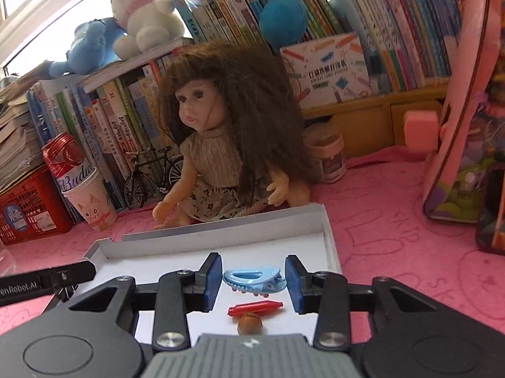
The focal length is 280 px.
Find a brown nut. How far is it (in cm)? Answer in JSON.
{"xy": [251, 323], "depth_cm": 19.4}
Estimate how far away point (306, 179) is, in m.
0.334
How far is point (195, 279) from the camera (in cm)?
10.0
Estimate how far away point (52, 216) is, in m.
0.473
